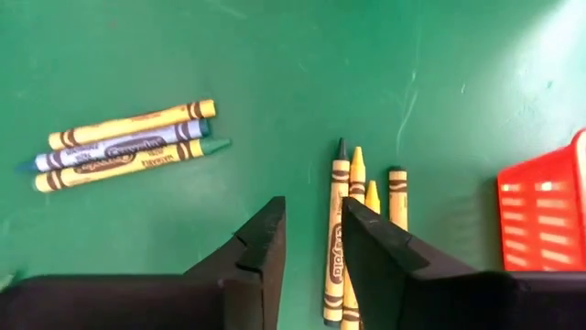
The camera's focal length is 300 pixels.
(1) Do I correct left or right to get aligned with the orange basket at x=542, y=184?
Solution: Right.
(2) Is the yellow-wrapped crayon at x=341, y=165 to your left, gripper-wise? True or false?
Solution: False.
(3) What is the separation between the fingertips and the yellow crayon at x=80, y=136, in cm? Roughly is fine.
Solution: 12 centimeters.
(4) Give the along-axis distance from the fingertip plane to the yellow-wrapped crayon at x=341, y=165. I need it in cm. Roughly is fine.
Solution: 4 centimeters.
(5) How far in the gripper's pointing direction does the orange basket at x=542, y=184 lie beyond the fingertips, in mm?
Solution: 21 millimeters.
